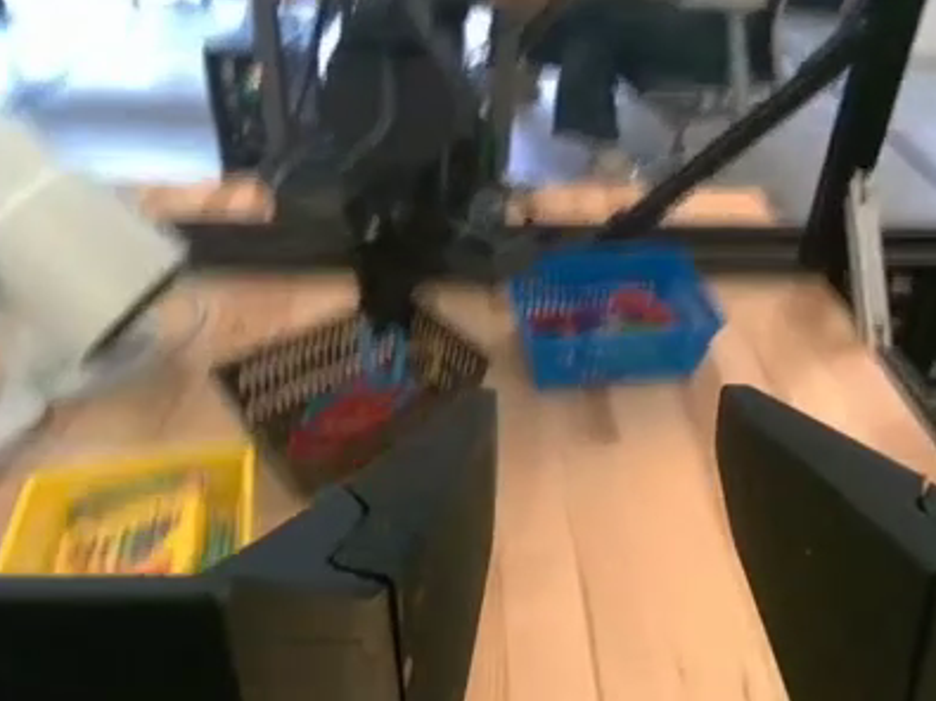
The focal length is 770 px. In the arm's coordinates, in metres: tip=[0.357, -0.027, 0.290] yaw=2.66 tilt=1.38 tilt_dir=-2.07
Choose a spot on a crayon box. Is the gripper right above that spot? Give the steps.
Crayon box: pixel (114, 522)
Where the gripper would land: below the picture
Offset right in the picture ≈ -0.228 m
Offset up in the picture ≈ 0.200 m
Picture right, in the arm's axes = (cos(yaw), sin(yaw)) = (cos(2.66), sin(2.66)) = (-0.886, 0.463)
Picture up, in the arm's axes = (-sin(yaw), cos(yaw)) = (-0.463, -0.886)
Move = offset right · picture right + offset up · picture up = -0.228 · (-0.886, 0.463) + 0.200 · (-0.463, -0.886) = (0.109, -0.283) m
Target = tip + move = (0.357, -0.027) + (0.109, -0.283) = (0.466, -0.310) m
Length of the move = √(0.109² + (-0.283)²) = 0.303 m
Lined up (within 0.02 m)? 0.303 ≥ 0.02, so no
